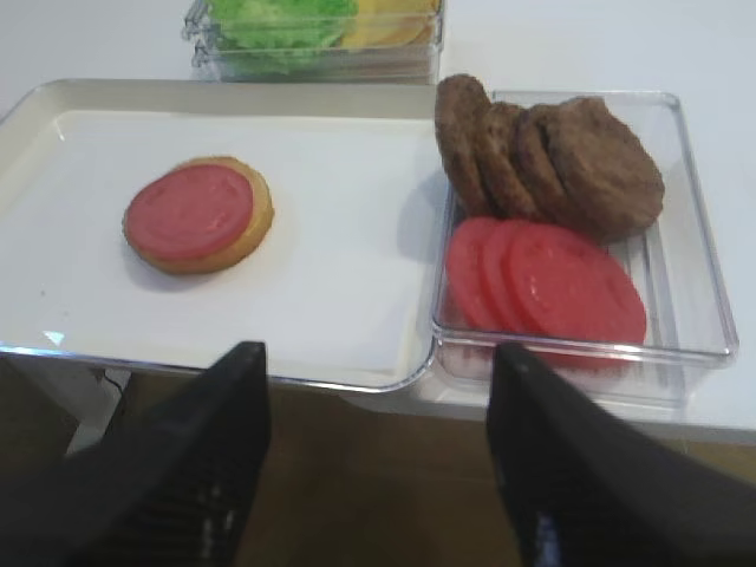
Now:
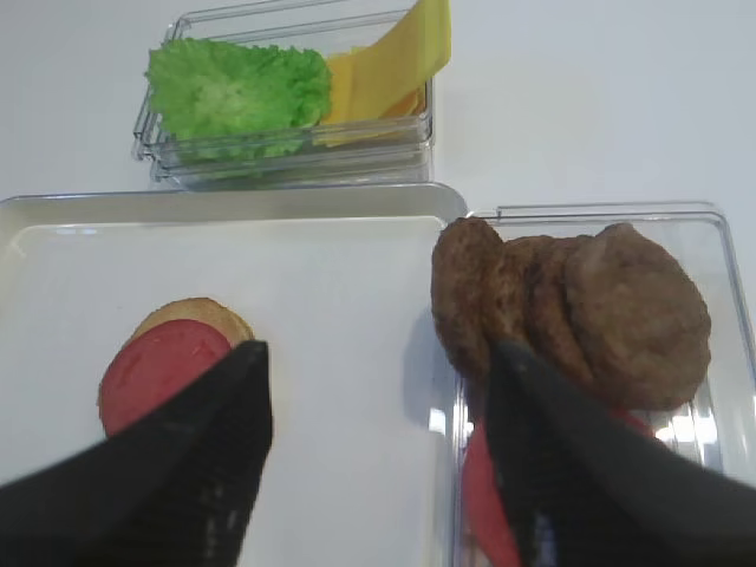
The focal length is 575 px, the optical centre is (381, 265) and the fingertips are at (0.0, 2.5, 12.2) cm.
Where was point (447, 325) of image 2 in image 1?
[445, 131]
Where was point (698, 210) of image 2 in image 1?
[657, 93]
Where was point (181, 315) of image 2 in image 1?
[205, 163]
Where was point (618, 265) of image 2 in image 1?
[590, 120]
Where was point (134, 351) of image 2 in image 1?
[160, 184]
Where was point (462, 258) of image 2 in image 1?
[463, 89]
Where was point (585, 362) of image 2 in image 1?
[557, 179]
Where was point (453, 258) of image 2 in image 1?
[455, 85]
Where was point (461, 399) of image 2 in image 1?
[449, 211]
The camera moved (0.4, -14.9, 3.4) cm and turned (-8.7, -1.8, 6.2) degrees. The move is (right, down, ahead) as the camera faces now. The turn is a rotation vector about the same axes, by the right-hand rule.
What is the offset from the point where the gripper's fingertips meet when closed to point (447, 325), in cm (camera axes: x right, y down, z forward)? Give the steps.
Match in image 1: (445, 131)
Lens distortion: small
With the camera's turn undone = (445, 131) rotated by (8.7, 1.8, -6.2) degrees = (446, 27)
Disparity in y = 27 − 325 = -298 px
Pixels from centre = 27 − 265 = -238 px
Depth = (focal length × move down − pixels from centre × move ahead) / disparity = (575 × (-14.9) − (-238) × 3.4) / (-298) = (-8567.5 − (-809.2)) / (-298) = -7758.3 / (-298) = 26.0 cm
Right of the camera = (x − centre x) × depth / focal length = (447 − 381) × 26.0 / 575 = 3.0 cm
Down from the camera = (y − centre y) × depth / focal length = (325 − 265) × 26.0 / 575 = 2.7 cm
Offset = (right, down, depth) − fingertips = (3.0, 2.7, 26.0) − (0.0, 2.5, 12.2) = (3.0, 0.2, 13.8) cm
Would the fingertips close on that exact spot? no
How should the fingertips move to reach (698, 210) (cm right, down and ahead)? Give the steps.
Match in image 1: (657, 93)
Lens distortion: small
With the camera's turn undone = (657, 93) rotated by (8.7, 1.8, -6.2) degrees = (672, -44)
Disparity in y = -44 − 210 = -254 px
Pixels from centre = -44 − 265 = -309 px
Depth = (focal length × move down − pixels from centre × move ahead) / disparity = (575 × (-14.9) − (-309) × 3.4) / (-254) = (-8567.5 − (-1050.6)) / (-254) = -7516.9 / (-254) = 29.6 cm
Right of the camera ≈ 16.1 cm
Down from the camera ≈ -2.8 cm
Offset = (right, down, depth) − fingertips = (16.1, -2.8, 29.6) − (0.0, 2.5, 12.2) = (16.1, -5.3, 17.4) cm
Would the fingertips close on that exact spot? no
